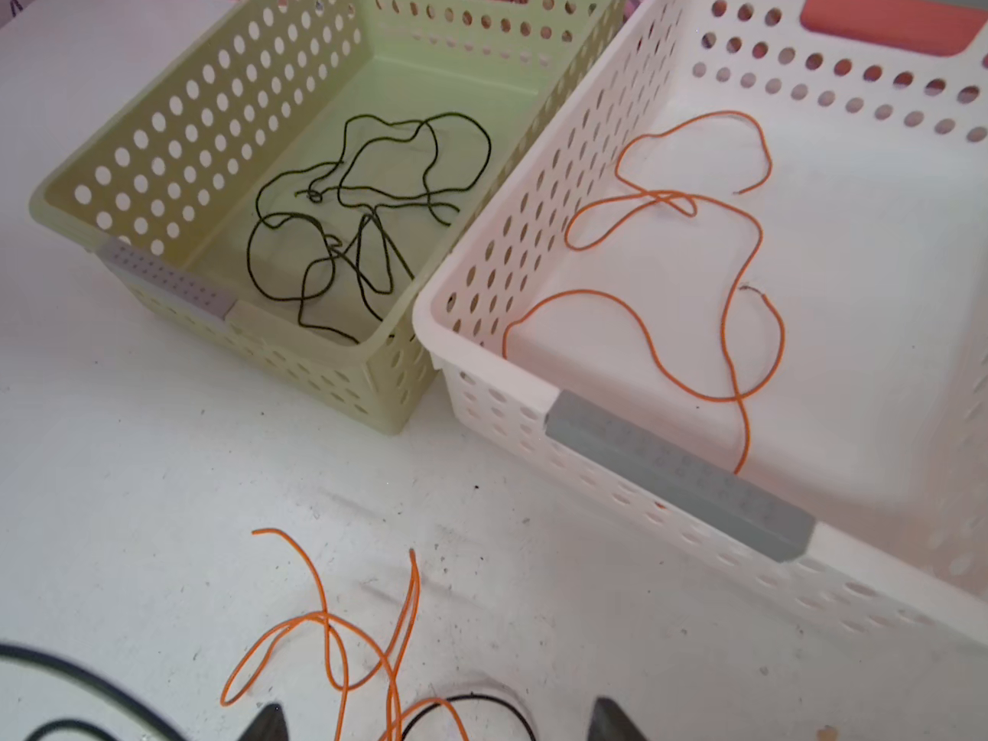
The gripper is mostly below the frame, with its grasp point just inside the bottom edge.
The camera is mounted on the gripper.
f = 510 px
Horizontally, the green basket at <318, 53> is offset from the gripper to the left.
The gap from the gripper tips to the white basket at <966, 260> is around 34.9 cm.
Seen from the wrist camera, the green basket at <318, 53> sits off the gripper axis vertically, at 15.1 cm up.
To be level with the green basket at <318, 53>, the gripper must still advance 38.4 cm.
